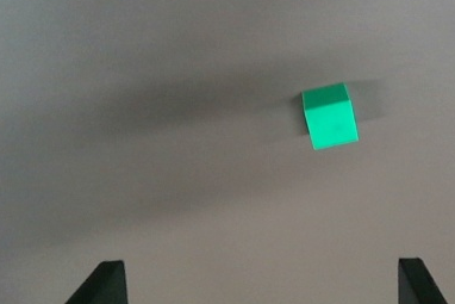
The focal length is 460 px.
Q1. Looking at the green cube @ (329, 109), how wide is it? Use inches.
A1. 1.4 inches

